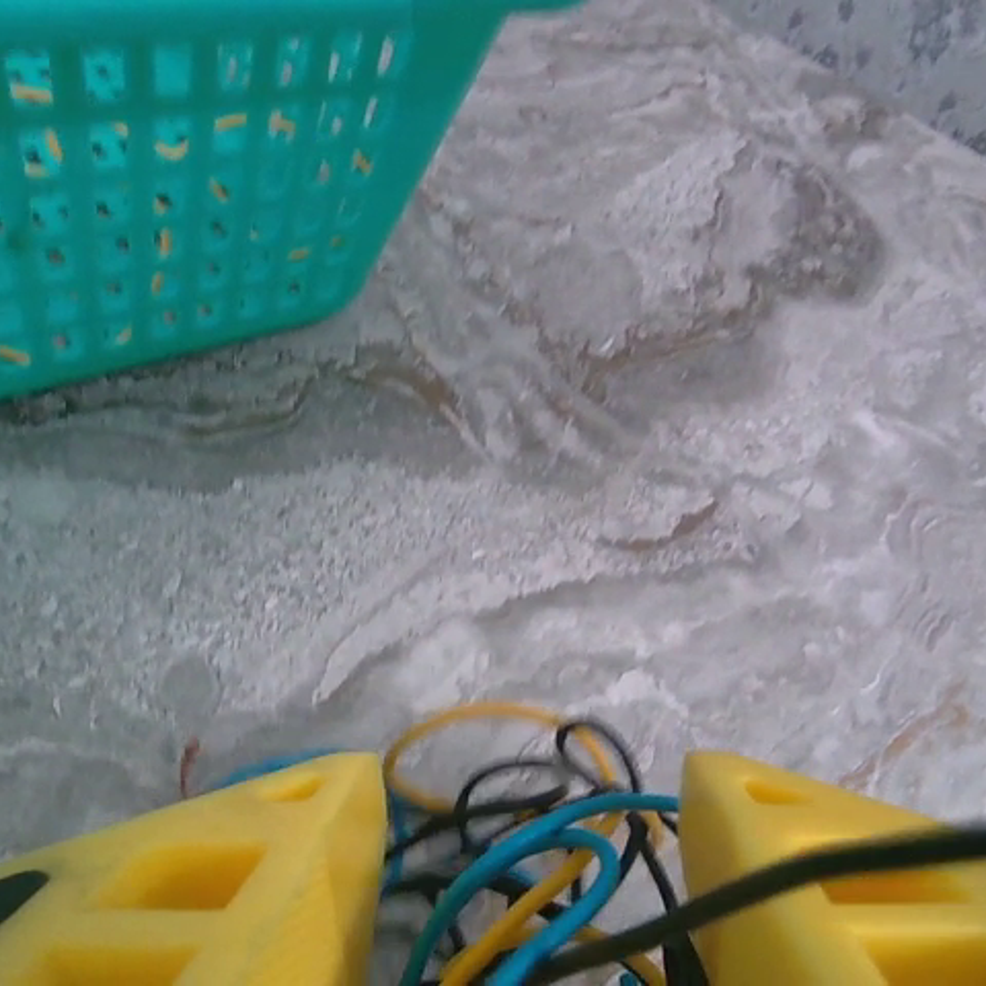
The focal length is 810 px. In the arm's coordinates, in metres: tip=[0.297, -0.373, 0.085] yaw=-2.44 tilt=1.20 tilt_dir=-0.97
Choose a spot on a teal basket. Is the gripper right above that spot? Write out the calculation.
Teal basket: pixel (101, 185)
Going straight down, the gripper lands at: (441, 932)
Error right in the image ≈ -0.080 m
Error up in the image ≈ 0.096 m
Image right, in the arm's axes = (cos(yaw), sin(yaw)) = (cos(-2.44), sin(-2.44)) = (-0.764, -0.645)
Image up, in the arm's axes = (-sin(yaw), cos(yaw)) = (0.645, -0.764)
Move = error right × image right + error up × image up = -0.080 × (-0.764, -0.645) + 0.096 × (0.645, -0.764) = (0.123, -0.022) m
New position = tip + move = (0.297, -0.373) + (0.123, -0.022) = (0.420, -0.395) m
Distance to move = √(0.123² + (-0.022)²) = 0.125 m
Lined up (within 0.02 m)? 0.125 ≥ 0.02, so no
